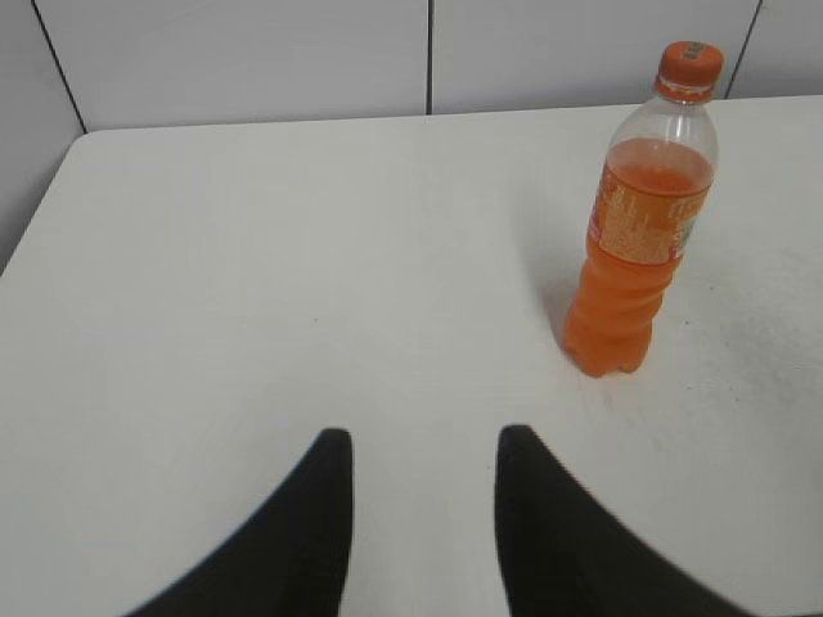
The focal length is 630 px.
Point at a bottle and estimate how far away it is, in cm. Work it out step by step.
Position in the image: (637, 246)
Edge pixels: (597, 195), (695, 223)
Size in the image = sqrt((695 - 597)**2 + (223 - 195)**2) = 102 px
Actual size ~ 5.8 cm
Distance = focal length * actual size / size in the image = 630 * 5.8 / 102 = 35.8 cm
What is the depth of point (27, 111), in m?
0.63
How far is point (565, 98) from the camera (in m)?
0.77
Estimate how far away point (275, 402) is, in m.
0.44
